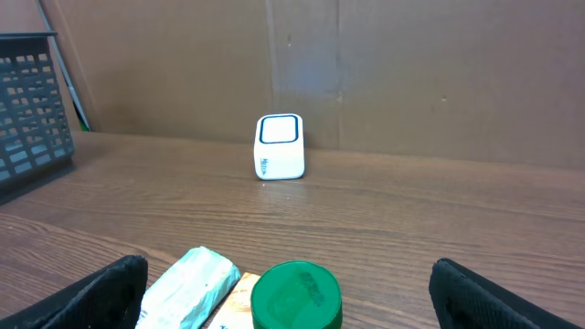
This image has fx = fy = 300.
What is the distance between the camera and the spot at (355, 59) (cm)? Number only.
56.1
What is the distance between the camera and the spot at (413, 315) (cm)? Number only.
27.9
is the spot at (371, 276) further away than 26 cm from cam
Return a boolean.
True
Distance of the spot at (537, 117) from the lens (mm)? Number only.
490
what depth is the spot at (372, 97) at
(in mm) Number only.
578
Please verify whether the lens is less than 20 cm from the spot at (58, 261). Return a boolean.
False
